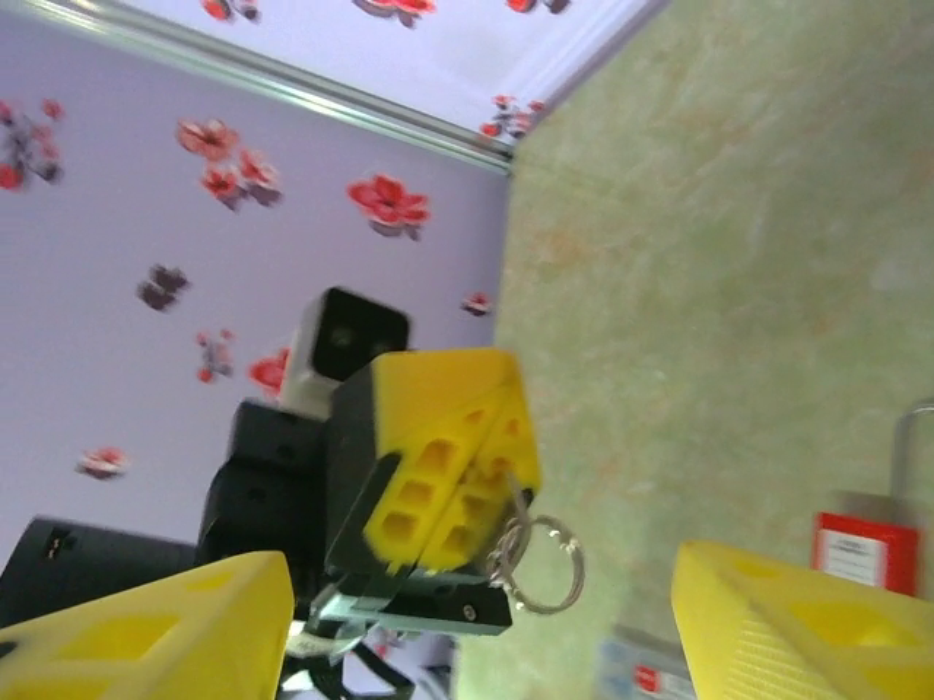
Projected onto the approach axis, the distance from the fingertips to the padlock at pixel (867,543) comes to 5.2 inches.
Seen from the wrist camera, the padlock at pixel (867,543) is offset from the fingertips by 7.2 inches to the right.
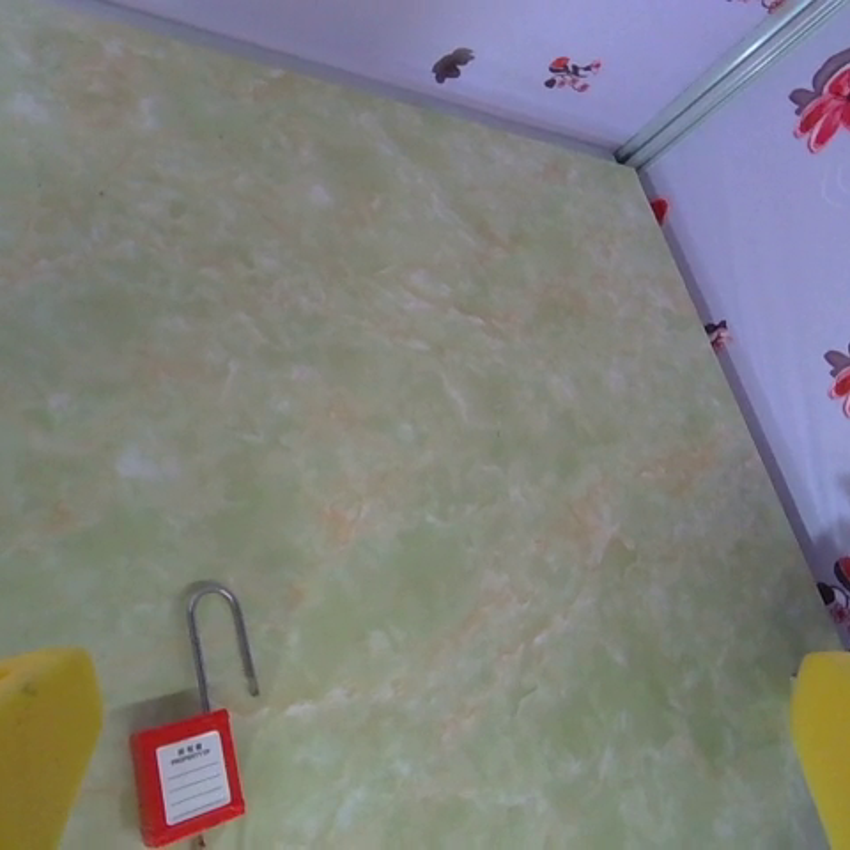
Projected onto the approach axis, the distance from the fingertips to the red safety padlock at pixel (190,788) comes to 4.3 inches.
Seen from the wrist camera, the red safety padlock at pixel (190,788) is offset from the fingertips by 4.2 inches to the left.
